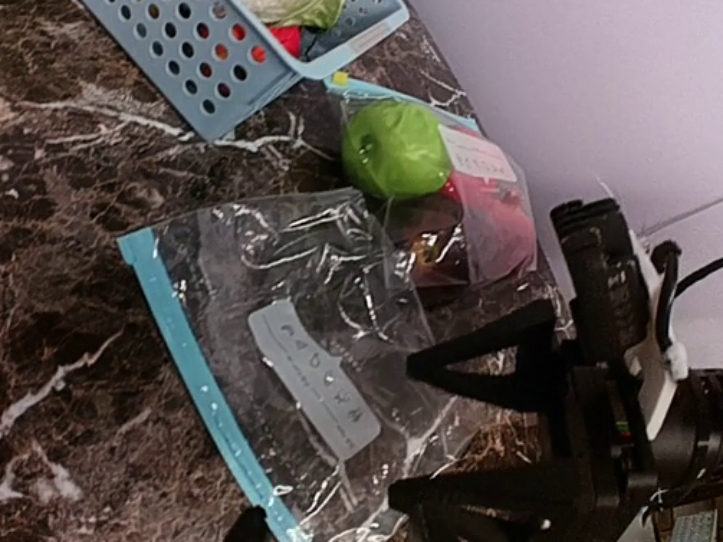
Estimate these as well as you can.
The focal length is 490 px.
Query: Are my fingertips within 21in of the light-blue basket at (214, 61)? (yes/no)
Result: Yes.
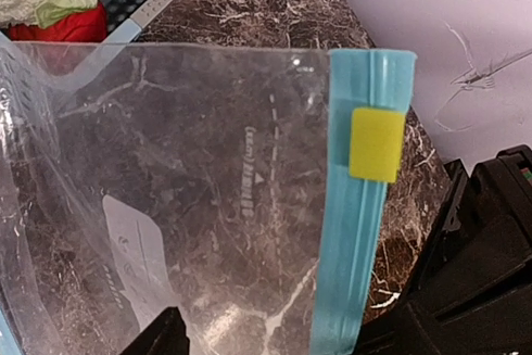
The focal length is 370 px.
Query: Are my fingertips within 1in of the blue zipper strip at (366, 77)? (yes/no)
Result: No.
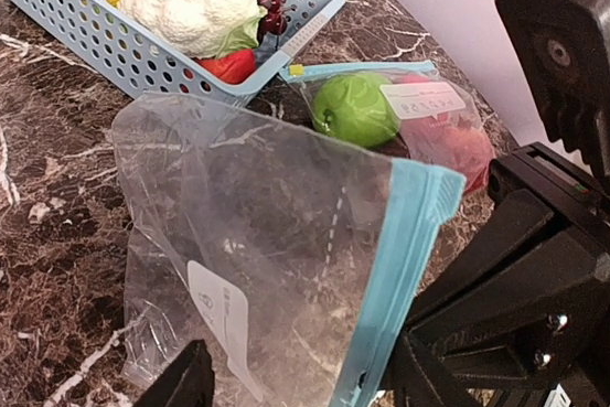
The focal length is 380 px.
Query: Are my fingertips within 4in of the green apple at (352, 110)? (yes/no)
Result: No.
